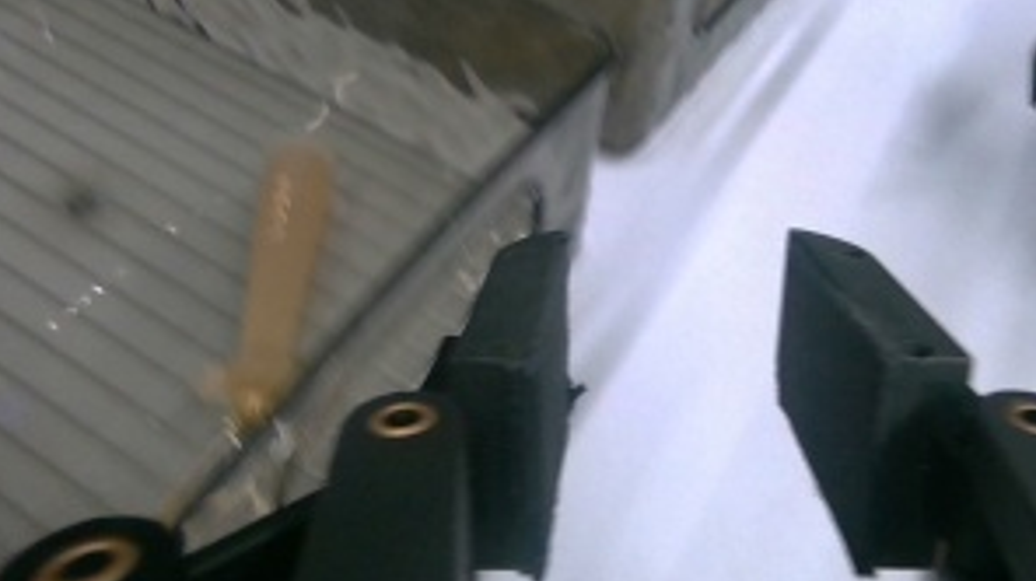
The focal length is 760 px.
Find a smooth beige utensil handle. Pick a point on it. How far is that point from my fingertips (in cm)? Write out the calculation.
Where the fingertips would meet: at (673, 295), depth ≈ 11.4 cm
Smooth beige utensil handle: at (292, 218), depth ≈ 22.3 cm
Ahead = object depth - fingertip depth = 22.3 - 11.4 = 10.9 cm
Right of the fingertips ≈ -10.3 cm
Down from the fingertips ≈ -1.5 cm
Straight-line distance = √(ahead² + right² + down²) = √(10.9² + (-10.3)² + (-1.5)²) = 15.1 cm
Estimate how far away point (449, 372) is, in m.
0.076
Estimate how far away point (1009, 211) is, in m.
0.271
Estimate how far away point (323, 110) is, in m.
0.254
